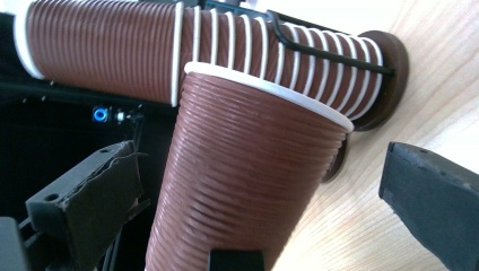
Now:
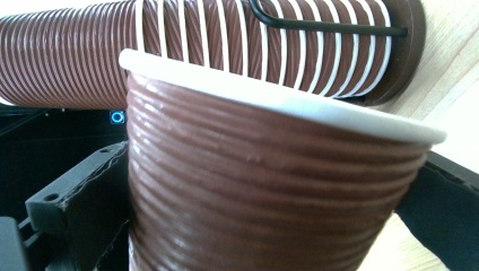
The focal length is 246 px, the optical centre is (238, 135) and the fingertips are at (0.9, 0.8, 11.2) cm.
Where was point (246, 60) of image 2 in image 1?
[263, 72]
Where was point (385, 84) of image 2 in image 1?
[373, 113]
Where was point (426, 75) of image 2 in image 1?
[406, 109]
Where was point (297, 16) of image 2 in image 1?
[309, 43]
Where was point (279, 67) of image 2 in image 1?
[289, 83]
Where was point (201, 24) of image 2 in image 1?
[231, 35]
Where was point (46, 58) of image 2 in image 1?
[90, 40]
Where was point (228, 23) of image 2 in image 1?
[253, 39]
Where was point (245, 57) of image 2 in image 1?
[263, 69]
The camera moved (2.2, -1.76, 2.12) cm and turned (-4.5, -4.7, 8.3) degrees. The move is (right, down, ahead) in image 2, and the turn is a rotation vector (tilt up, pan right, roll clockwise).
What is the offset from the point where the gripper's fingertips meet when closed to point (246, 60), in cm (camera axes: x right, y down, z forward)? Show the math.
Same point in image 1: (263, 72)
Lens distortion: small
Without the rotation = (263, 72) rotated by (4.5, 4.7, -8.3) degrees = (273, 46)
Parallax in x = 273 - 246 = 27 px
Pixels from centre = 273 - 238 = 35 px
Depth = (focal length · move right - pixels from centre · move ahead) / parallax = (246 · 2.2 - 35 · 2.12) / 27 = (541.2 - 74.2) / 27 = 467 / 27 = 17.3 cm
Right of the camera = (x - centre x) · depth / focal length = (246 - 238) · 17.3 / 246 = 0.6 cm
Down from the camera = (y - centre y) · depth / focal length = (60 - 135) · 17.3 / 246 = -5.3 cm
Offset = (right, down, depth) - fingertips = (0.6, -5.3, 17.3) - (0.9, 0.8, 11.2) = (-0.3, -6.1, 6.1) cm
Would closing now pinch that exact spot? no
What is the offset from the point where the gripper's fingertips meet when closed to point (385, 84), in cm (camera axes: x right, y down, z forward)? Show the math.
Same point in image 1: (373, 113)
Lens distortion: small
Without the rotation = (373, 113) rotated by (4.5, 4.7, -8.3) degrees = (396, 70)
Parallax in y = 70 - 84 = -14 px
Pixels from centre = 70 - 135 = -65 px
Depth = (focal length · move down - pixels from centre · move ahead) / parallax = (246 · (-1.76) - (-65) · 2.12) / (-14) = (-432.96 - (-137.8)) / (-14) = -295.16 / (-14) = 21.1 cm
Right of the camera ≈ 12.8 cm
Down from the camera ≈ -4.5 cm
Offset = (right, down, depth) - fingertips = (12.8, -4.5, 21.1) - (0.9, 0.8, 11.2) = (11.9, -5.3, 9.9) cm
Would closing now pinch that exact spot? no
